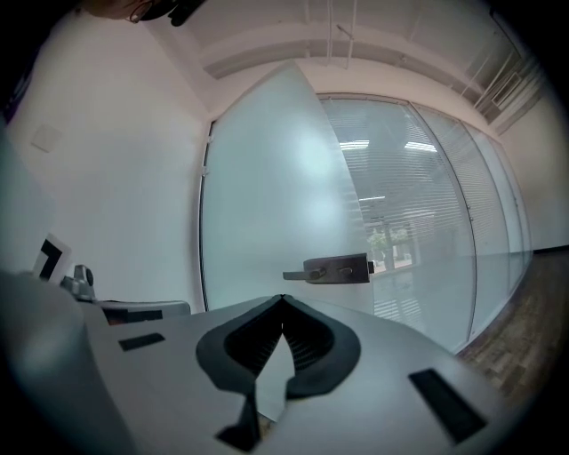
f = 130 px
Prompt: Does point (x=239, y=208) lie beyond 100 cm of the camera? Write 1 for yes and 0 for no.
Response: 0

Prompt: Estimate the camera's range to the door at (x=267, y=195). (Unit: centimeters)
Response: About 50.5 cm.

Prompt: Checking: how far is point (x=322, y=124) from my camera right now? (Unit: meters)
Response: It's roughly 0.391 m from the lens.

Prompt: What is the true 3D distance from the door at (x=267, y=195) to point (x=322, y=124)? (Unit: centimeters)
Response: Close to 33.0 cm.

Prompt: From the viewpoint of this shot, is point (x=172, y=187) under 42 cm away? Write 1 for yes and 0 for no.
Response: 0

